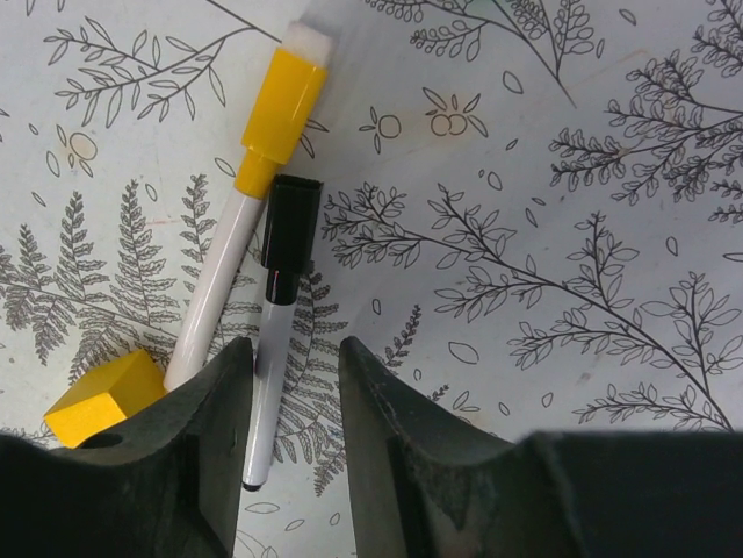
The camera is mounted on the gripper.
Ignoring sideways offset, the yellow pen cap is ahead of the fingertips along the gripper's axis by 2.6 centimetres.
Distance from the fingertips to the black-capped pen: 1.5 centimetres.
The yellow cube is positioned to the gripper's left.
